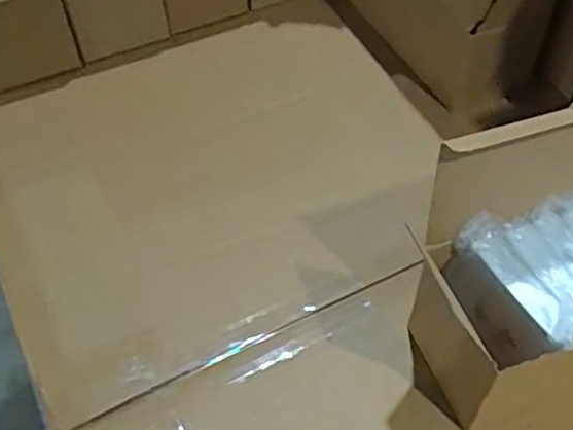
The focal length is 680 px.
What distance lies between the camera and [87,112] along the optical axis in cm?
66.0

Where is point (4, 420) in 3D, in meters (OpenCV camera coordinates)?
(-0.467, 0.342, 1.190)

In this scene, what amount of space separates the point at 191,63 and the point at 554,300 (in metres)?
0.428

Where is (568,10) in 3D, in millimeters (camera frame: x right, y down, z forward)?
(248, -180, 571)

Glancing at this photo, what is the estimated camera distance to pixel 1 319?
4.317ft

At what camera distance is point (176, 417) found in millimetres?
467

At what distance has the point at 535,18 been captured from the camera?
0.569 meters

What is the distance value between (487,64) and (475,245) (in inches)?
9.94

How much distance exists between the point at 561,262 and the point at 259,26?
1.368ft

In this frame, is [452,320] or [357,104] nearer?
[452,320]

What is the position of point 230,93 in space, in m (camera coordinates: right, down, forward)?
(-0.054, -0.119, 0.666)

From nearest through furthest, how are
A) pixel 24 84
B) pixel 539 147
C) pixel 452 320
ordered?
pixel 539 147, pixel 452 320, pixel 24 84

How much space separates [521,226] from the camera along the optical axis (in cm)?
43.1

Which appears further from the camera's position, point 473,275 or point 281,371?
point 281,371

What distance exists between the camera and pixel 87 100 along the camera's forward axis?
0.658 meters

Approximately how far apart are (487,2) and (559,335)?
0.965 ft

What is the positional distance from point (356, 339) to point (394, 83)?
0.282 meters

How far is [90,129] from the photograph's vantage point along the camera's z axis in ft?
2.177

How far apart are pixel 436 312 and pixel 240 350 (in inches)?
5.59

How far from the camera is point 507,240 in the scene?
42.5cm

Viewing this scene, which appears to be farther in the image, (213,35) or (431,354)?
(213,35)

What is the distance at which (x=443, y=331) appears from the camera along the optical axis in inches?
17.61

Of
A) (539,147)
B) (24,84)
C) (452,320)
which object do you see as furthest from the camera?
(24,84)
